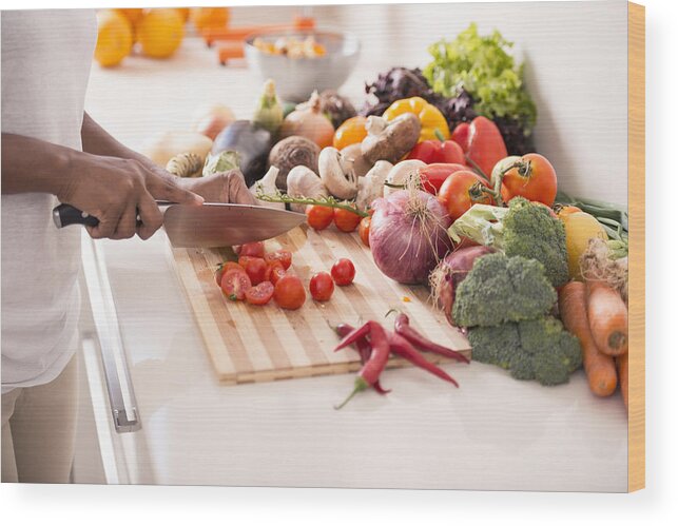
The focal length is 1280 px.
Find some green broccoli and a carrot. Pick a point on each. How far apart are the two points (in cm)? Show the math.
Green broccoli: pixel (519, 234), depth: about 163.7 cm
Carrot: pixel (588, 347), depth: about 160.8 cm
Gap in the image plane: about 16.5 cm
Depth gap = 163.7 - 160.8 = 2.9 cm
Straight-line distance = sqrt(gap in the image plane^2 + depth gap^2) = sqrt(16.5^2 + 2.9^2) = 16.8 cm
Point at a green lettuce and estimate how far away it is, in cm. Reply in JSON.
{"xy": [482, 75], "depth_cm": 192.1}
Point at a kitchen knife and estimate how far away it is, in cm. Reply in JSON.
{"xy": [205, 222], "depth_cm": 171.1}
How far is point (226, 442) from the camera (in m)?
1.65
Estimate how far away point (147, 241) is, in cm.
171.0
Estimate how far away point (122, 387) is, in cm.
163.7
